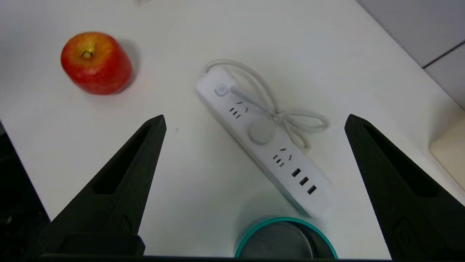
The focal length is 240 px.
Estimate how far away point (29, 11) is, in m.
0.39
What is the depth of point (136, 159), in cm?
8.7
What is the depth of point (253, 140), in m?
0.30
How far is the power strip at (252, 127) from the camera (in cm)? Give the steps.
True size ≈ 23.7 cm
Edge pixels: (204, 75), (326, 208)
Size in the image = √((326 − 204)² + (208 − 75)²) = 180 px
Depth = focal length × true size ÷ size in the image = 240 × 23.7 ÷ 180 = 31.6 cm
